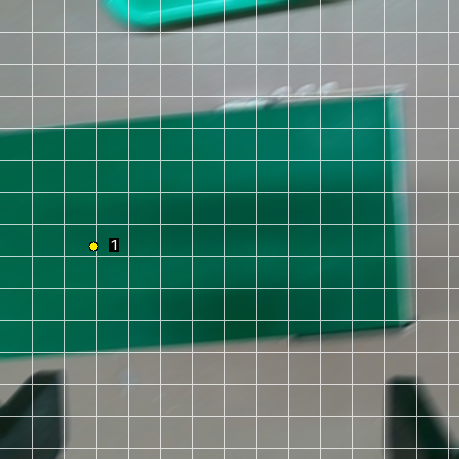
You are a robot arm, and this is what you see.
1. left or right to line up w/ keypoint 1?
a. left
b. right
a
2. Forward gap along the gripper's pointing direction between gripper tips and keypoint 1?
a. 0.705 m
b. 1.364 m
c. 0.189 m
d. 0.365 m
c
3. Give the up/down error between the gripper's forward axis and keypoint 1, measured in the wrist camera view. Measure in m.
up 0.002 m
